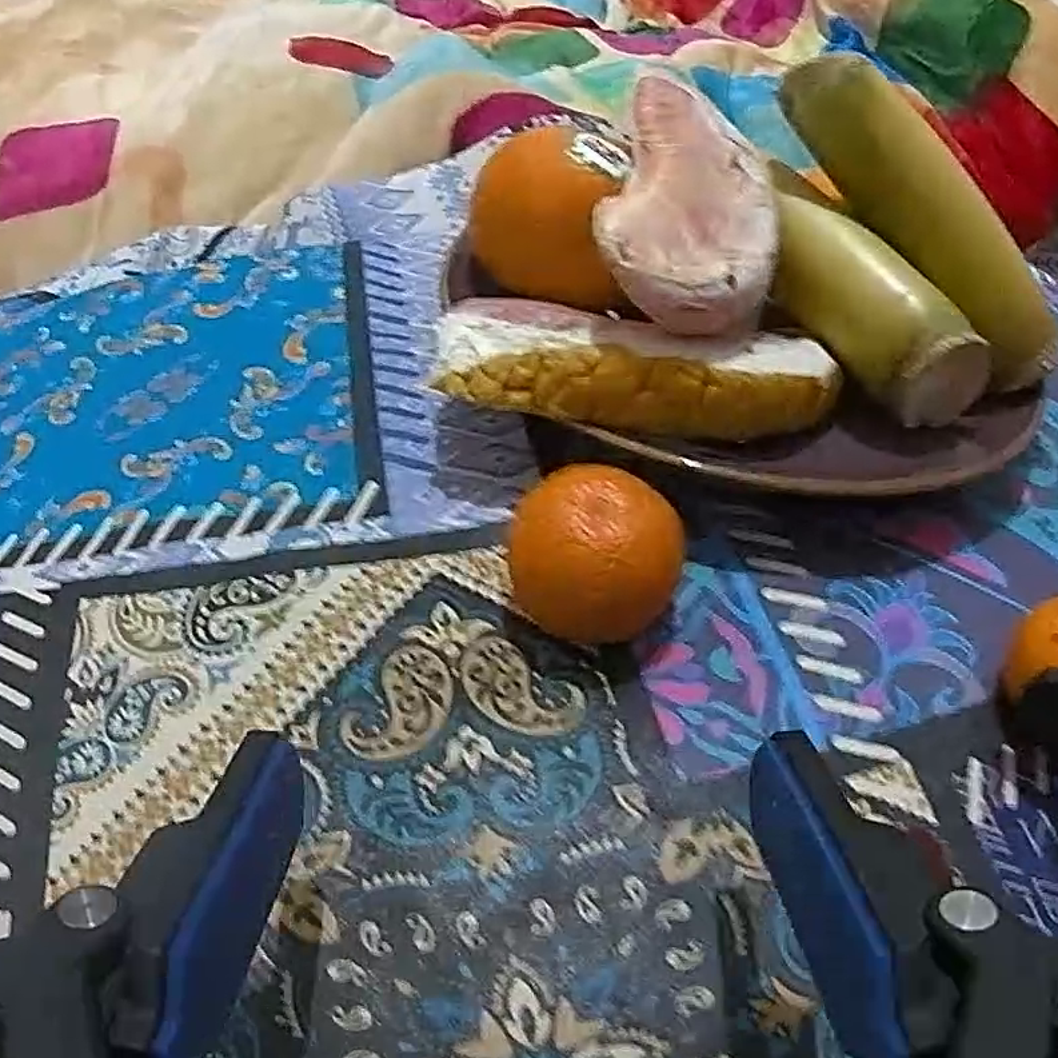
**is the small orange at <594, 538> over 2 inches wide
Reply YES or NO.**
NO.

**Work out which of the brown fruit plate and the small orange at <594, 538> is closer to the camera. Answer in a sentence.**
The small orange is closest.

